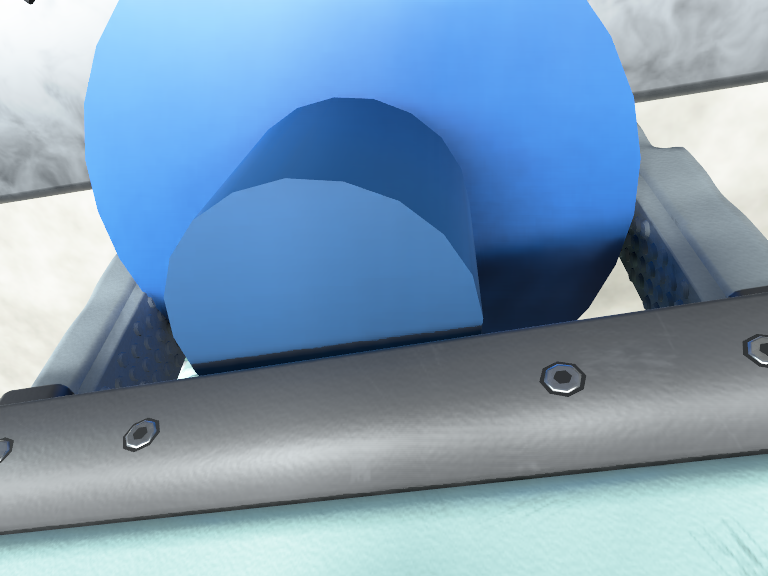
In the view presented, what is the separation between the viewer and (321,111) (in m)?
0.084

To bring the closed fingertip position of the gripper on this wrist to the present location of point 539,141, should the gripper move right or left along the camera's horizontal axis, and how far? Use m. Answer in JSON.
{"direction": "right", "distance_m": 0.025}

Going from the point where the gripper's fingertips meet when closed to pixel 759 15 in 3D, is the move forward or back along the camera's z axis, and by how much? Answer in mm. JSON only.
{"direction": "forward", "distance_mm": 439}

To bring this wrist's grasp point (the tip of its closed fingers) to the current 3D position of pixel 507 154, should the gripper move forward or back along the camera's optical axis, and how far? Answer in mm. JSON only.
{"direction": "back", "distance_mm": 57}

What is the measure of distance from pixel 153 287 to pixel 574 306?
0.086m

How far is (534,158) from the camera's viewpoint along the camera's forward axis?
0.305ft

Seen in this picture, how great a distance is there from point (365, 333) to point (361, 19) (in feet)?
0.158

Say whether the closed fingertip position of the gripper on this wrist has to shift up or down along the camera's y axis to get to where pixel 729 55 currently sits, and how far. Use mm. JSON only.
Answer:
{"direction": "up", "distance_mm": 230}

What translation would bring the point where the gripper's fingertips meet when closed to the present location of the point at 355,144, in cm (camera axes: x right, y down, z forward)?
(-0.5, 1.2, -7.9)

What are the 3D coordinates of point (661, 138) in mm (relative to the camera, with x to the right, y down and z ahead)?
(756, -407, 1490)

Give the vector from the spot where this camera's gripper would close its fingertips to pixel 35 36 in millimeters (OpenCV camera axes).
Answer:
(-448, -292, 552)

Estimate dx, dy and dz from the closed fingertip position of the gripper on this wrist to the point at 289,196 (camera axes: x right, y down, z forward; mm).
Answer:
(-12, 20, -88)

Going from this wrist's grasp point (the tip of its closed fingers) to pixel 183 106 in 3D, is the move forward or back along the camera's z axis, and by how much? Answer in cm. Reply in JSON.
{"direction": "back", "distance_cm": 5.7}

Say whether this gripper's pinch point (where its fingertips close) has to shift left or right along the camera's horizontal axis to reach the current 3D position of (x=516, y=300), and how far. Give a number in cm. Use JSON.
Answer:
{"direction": "right", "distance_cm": 2.5}

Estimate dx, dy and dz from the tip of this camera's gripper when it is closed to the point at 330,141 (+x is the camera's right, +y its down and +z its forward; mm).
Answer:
(-8, 11, -78)

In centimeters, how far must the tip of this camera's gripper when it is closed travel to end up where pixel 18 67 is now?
80.0

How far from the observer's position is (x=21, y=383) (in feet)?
7.941

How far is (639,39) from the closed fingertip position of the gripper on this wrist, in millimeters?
601

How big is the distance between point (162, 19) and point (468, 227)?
0.058 metres

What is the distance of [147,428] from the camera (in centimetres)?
6.7
